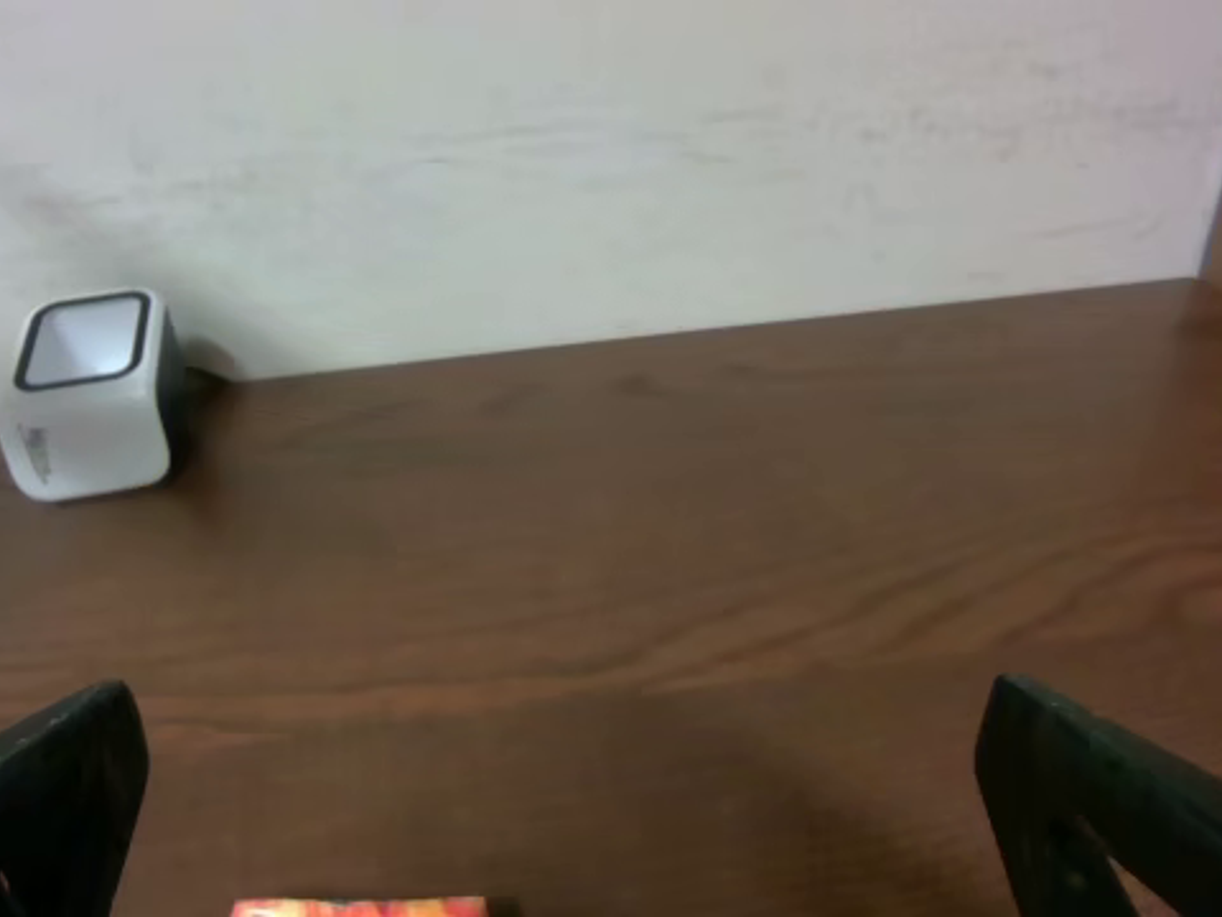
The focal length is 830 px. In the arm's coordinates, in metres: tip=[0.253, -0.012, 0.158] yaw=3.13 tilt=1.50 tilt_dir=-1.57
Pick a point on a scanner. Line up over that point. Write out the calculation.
Scanner: at (90, 396)
Going straight down, the gripper lands: below the picture
Gap right in the picture ~ -0.267 m
Gap up in the picture ~ 0.341 m
Picture right, in the arm's axes = (cos(yaw), sin(yaw)) = (cos(3.13), sin(3.13)) = (-1.000, 0.012)
Picture up, in the arm's axes = (-sin(yaw), cos(yaw)) = (-0.012, -1.000)
Move = gap right * picture right + gap up * picture up = -0.267 * (-1.000, 0.012) + 0.341 * (-0.012, -1.000) = (0.263, -0.344) m
Goal = tip + move = (0.253, -0.012) + (0.263, -0.344) = (0.516, -0.356) m
Length of the move = sqrt(0.263**2 + (-0.344)**2) = 0.433 m
Lined up before the move (within 0.02 m)? 0.433 >= 0.02, so no
